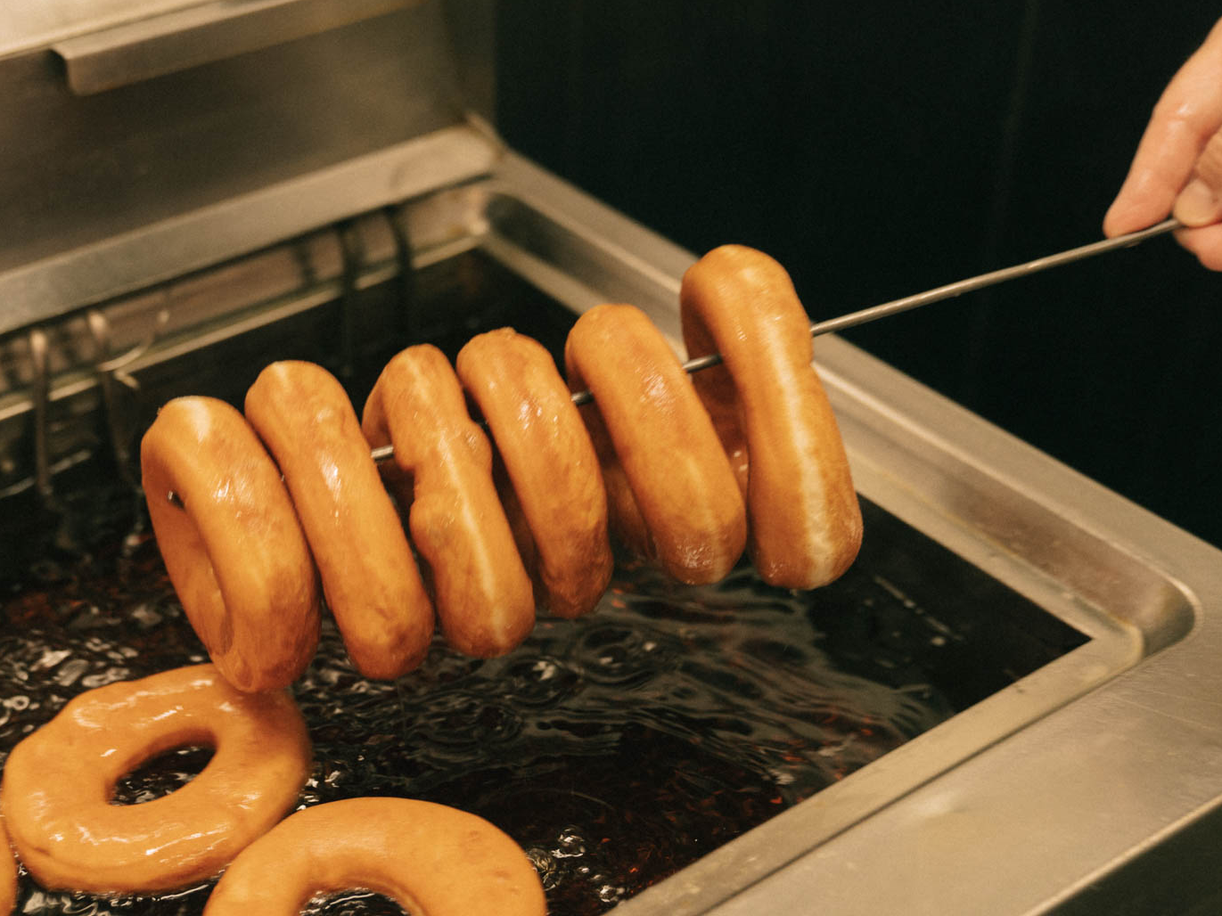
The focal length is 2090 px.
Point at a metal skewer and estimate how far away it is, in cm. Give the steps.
Location: (929, 296)
Endpoints: (374, 453), (1175, 227)
Span in the image = sqrt((1175 - 374)^2 + (453 - 227)^2) = 832 px
Actual span ≈ 24.1 cm
Depth = focal length * actual span / span in the image = 2090 * 24.1 / 832 = 60.5 cm
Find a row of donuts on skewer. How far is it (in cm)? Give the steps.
Location: (505, 497)
Endpoints: (162, 553), (829, 410)
Span in the image = sqrt((829 - 162)^2 + (553 - 410)^2) = 682 px
Actual span ≈ 18.5 cm
Depth = focal length * actual span / span in the image = 2090 * 18.5 / 682 = 56.7 cm
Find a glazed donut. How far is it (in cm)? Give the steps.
Location: (775, 415)
Endpoints: (723, 248), (823, 583)
Span in the image = sqrt((823 - 723)^2 + (583 - 248)^2) = 350 px
Actual span ≈ 9.5 cm
Depth = focal length * actual span / span in the image = 2090 * 9.5 / 350 = 56.7 cm
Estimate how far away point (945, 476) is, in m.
0.642
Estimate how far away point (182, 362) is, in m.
0.742
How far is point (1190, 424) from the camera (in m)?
0.855
